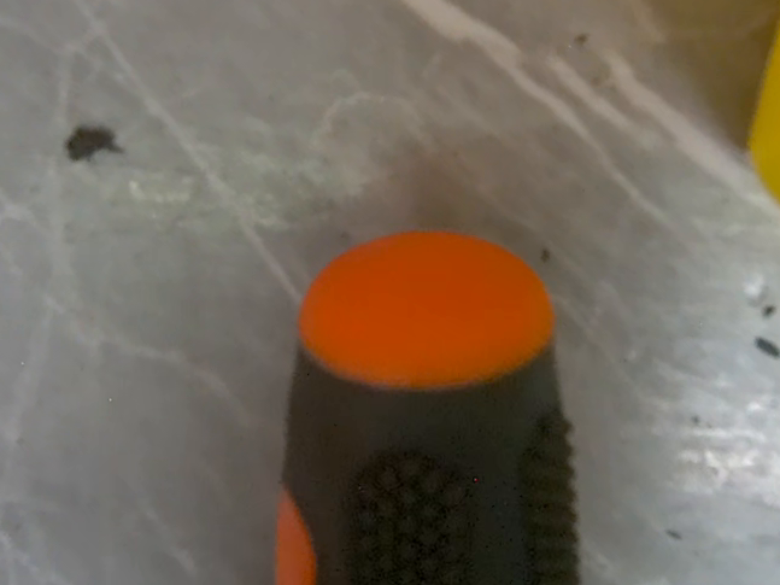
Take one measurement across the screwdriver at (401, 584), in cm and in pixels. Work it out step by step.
True size ≈ 2.7 cm
Edges: (276, 584), (576, 584)
Size in pixels = 576 − 276 = 300 px
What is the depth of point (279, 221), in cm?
9.3
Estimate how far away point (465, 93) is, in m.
0.087
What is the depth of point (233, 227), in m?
0.093
